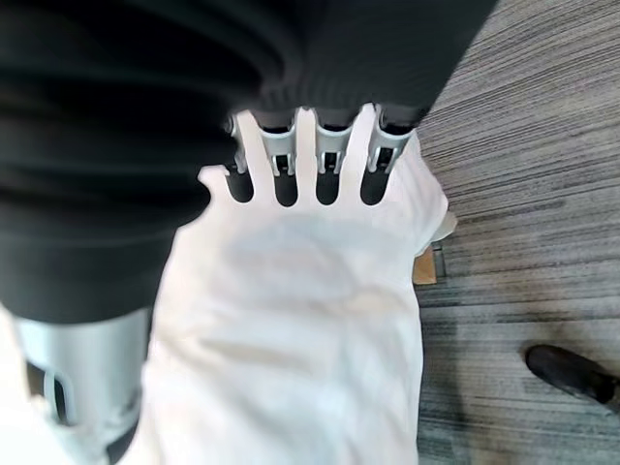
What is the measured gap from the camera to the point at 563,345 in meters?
0.563

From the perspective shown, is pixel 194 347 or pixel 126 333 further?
pixel 194 347

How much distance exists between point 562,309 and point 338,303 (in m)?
0.590

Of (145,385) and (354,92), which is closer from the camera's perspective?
(354,92)

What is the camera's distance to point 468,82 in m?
0.740

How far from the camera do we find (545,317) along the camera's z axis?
1.909 feet

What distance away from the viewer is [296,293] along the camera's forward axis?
19.8cm

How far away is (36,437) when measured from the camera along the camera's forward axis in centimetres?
16.6

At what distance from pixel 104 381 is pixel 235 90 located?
70 mm

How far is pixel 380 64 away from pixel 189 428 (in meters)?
0.172

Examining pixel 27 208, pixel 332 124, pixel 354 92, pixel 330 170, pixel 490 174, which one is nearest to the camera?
pixel 27 208

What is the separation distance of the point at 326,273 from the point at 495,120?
27.82 inches

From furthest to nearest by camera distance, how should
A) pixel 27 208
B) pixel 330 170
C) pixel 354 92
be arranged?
pixel 330 170 > pixel 354 92 > pixel 27 208

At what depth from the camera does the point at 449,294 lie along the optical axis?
682mm

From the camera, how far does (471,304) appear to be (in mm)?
657

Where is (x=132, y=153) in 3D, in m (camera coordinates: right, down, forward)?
(-0.029, -0.017, 0.055)

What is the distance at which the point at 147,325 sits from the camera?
0.244ft

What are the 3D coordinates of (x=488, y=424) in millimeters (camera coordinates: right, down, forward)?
(378, 347, 599)

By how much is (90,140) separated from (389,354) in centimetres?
25.1

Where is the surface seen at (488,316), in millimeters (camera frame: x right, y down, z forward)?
(397, 142, 631)

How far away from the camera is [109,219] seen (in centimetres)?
5.7

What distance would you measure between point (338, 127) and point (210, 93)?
8.3 centimetres

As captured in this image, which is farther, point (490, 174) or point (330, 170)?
point (490, 174)
